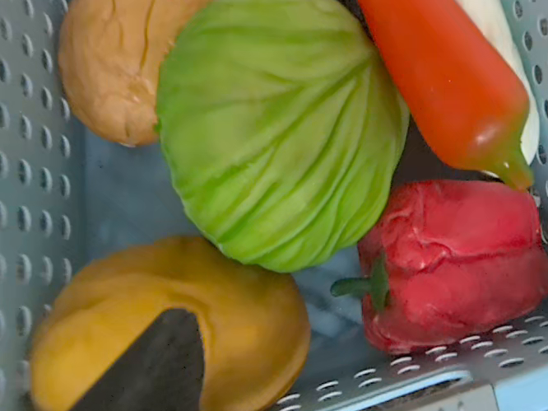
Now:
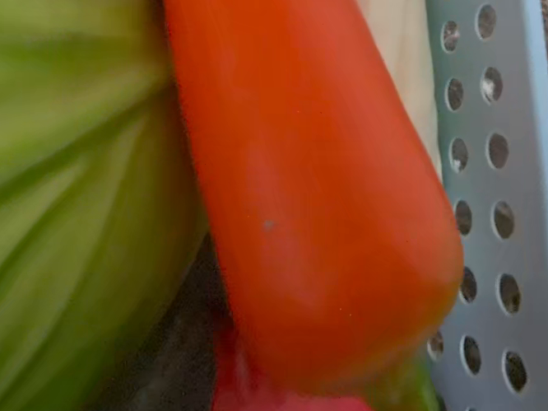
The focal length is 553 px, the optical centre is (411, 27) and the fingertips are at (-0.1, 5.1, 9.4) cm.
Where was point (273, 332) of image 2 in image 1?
[442, 135]
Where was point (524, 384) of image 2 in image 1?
out of view
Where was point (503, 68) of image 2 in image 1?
[547, 16]
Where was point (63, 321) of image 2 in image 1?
[361, 143]
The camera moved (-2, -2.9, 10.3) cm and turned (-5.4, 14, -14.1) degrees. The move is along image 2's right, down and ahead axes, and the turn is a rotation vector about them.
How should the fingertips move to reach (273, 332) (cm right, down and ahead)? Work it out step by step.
Match in image 1: (442, 135)
Lens distortion: small
Without the rotation = (442, 135) rotated by (5.4, -14, 14.1) degrees = (286, 71)
Disparity in y = 71 - 332 = -261 px
Pixels from centre = 71 - 27 = 44 px
Depth = (focal length * move down - pixels from centre * move ahead) / disparity = (553 * (-2.9) - 44 * 10.3) / (-261) = (-1603.7 - 453.2) / (-261) = -2056.9 / (-261) = 7.9 cm
Right of the camera ~ -2.0 cm
Down from the camera ~ 4.0 cm
Offset = (right, down, depth) - fingertips = (-2.0, 4.0, 7.9) - (-0.1, 5.1, 9.4) = (-1.9, -1.1, -1.5) cm
If I closed now, would that point be between the fingertips? maybe
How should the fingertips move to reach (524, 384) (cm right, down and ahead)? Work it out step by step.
Match in image 1: out of view, so can't triangulate
Depth ~ 12.0 cm
Right of the camera ~ 2.5 cm
Down from the camera ~ 7.2 cm
Offset = (right, down, depth) - fingertips = (2.5, 7.2, 12.0) - (-0.1, 5.1, 9.4) = (2.6, 2.1, 2.6) cm
If I closed now, would that point be between the fingertips? no
